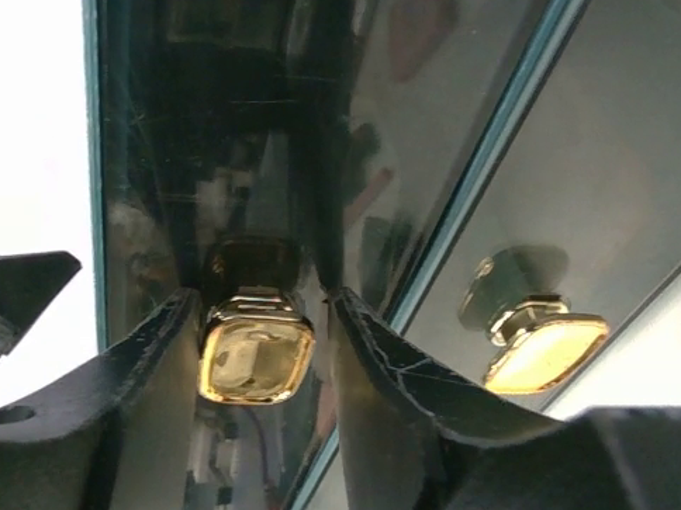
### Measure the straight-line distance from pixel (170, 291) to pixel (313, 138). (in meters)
around 0.05 m

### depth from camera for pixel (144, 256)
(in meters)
around 0.13 m

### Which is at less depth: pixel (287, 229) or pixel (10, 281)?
pixel (287, 229)

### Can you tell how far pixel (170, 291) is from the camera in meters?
around 0.14 m

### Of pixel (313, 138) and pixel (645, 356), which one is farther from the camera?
pixel (645, 356)

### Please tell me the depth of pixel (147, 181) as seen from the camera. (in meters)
around 0.12 m

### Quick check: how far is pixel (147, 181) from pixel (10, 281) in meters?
around 0.25 m

